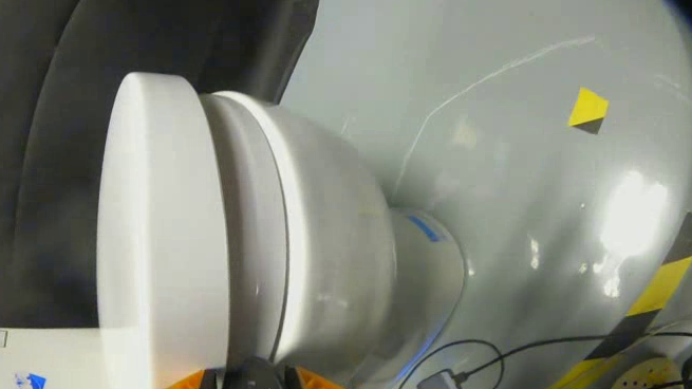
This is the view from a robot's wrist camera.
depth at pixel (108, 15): 0.52m
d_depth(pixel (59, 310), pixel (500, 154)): 0.28m
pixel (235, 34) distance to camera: 0.77m
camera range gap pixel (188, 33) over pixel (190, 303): 0.56m
